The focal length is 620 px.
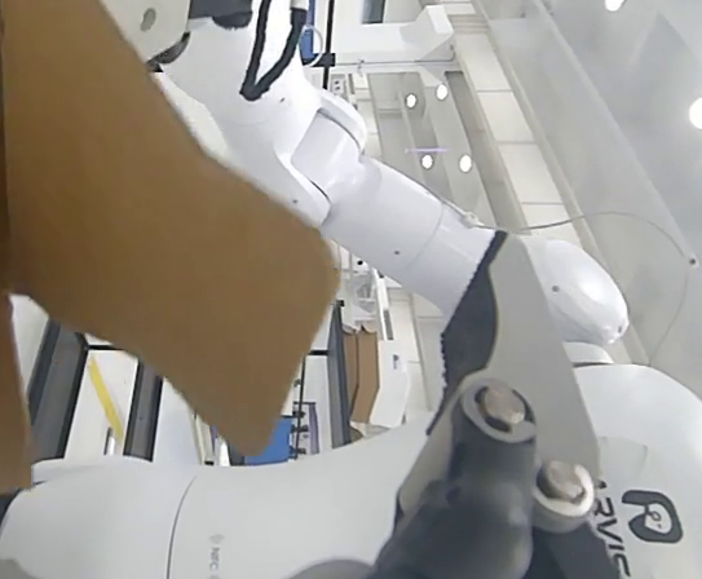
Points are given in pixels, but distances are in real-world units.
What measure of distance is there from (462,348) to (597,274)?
22.42 inches

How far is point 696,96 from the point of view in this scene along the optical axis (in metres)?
4.675

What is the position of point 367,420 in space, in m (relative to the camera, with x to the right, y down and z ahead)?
(0.046, 0.428, 2.202)

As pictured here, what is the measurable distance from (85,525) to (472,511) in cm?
55.8

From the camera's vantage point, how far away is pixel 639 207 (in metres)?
5.147

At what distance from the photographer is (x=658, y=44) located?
487.3 centimetres

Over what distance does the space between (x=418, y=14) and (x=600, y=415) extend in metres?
6.644

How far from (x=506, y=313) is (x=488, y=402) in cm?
2.3

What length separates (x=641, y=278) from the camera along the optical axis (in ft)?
17.028

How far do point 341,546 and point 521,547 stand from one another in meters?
0.451

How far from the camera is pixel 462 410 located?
0.089 metres

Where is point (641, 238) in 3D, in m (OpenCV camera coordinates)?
(2.057, -0.393, 5.140)

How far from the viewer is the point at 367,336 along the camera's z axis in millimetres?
2226

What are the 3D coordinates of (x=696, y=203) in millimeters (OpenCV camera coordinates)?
(2261, -596, 4779)

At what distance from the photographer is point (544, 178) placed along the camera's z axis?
579.8 centimetres

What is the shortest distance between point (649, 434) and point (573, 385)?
1.376 ft

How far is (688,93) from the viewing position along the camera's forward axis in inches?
186.50

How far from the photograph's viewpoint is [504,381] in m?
0.100
